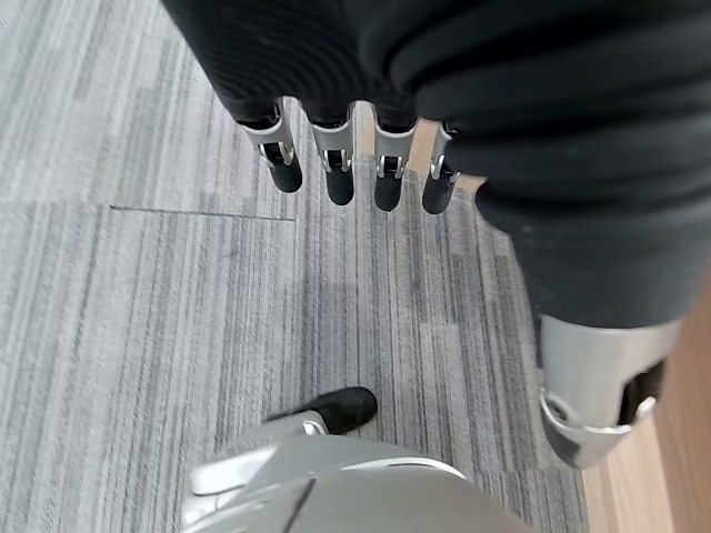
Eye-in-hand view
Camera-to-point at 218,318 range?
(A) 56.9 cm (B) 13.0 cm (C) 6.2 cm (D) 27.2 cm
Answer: (A) 56.9 cm
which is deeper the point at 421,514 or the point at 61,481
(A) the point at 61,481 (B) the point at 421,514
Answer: (A) the point at 61,481
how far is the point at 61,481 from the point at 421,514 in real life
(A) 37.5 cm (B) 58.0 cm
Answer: (B) 58.0 cm
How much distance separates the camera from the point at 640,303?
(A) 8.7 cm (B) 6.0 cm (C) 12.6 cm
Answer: (B) 6.0 cm
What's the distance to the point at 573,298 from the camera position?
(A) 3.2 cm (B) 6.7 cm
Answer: (B) 6.7 cm
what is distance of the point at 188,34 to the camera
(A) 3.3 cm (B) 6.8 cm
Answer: (B) 6.8 cm
